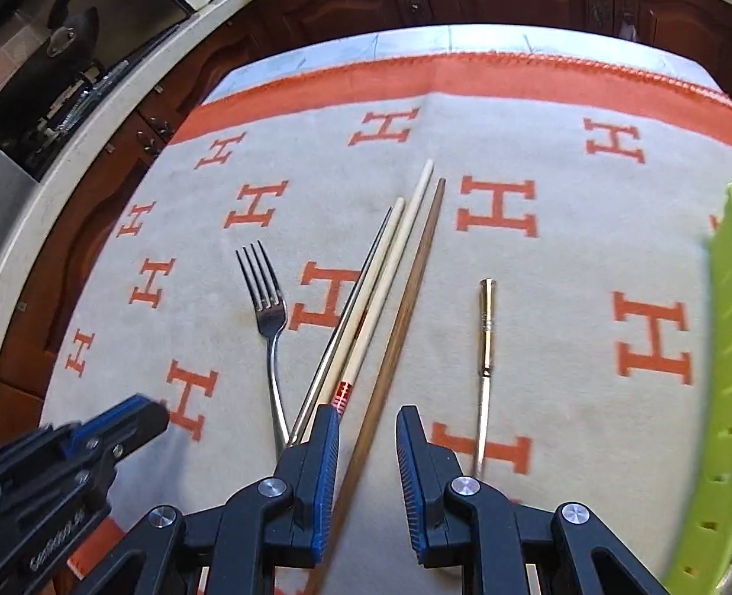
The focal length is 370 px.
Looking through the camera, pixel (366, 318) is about 186 millimetres away.
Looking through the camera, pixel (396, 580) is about 123 millimetres away.
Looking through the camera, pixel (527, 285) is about 171 millimetres away.
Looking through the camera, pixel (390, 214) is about 214 millimetres away.
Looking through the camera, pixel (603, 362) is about 141 millimetres away.
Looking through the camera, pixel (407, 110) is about 264 millimetres away.
